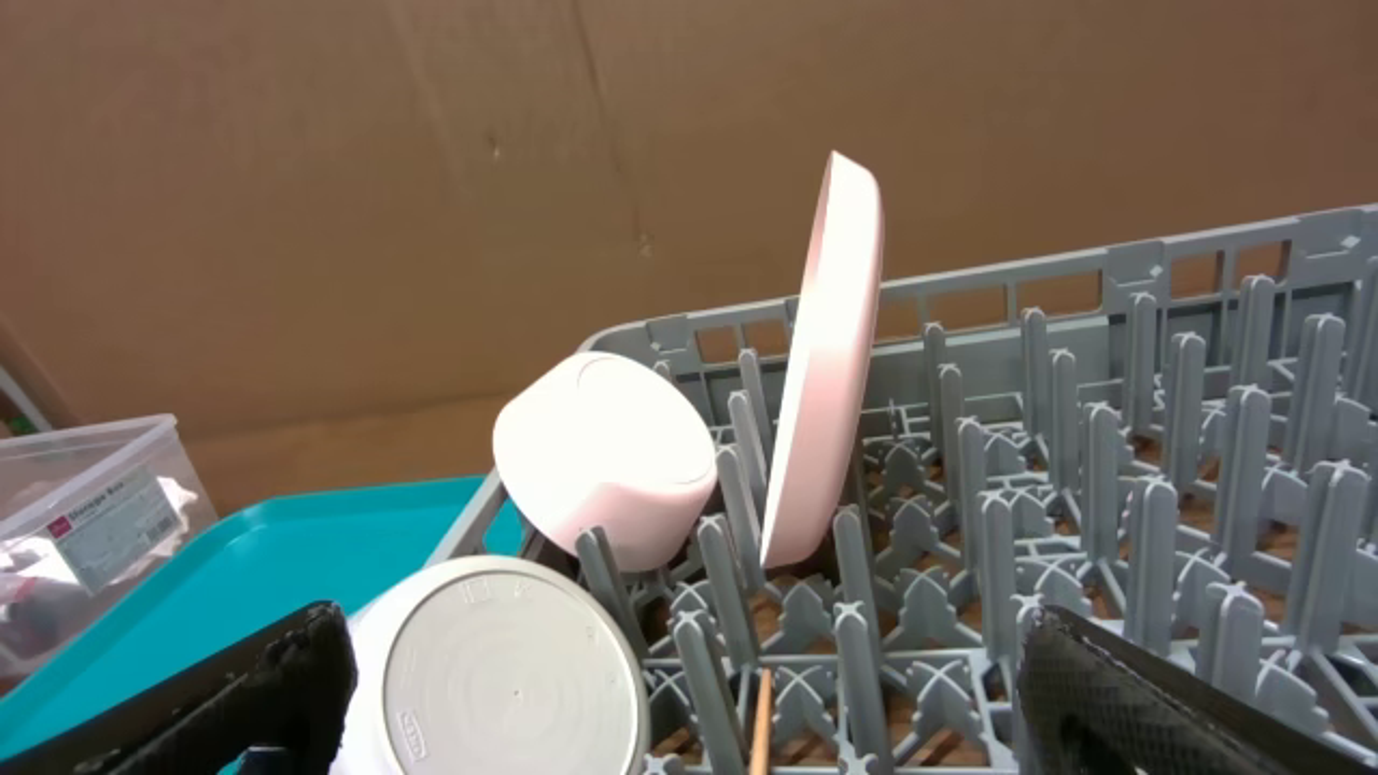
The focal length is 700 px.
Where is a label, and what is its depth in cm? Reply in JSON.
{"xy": [121, 524], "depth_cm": 49.6}
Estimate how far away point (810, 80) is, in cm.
52.6
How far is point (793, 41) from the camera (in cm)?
51.6
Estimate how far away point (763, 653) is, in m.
0.309
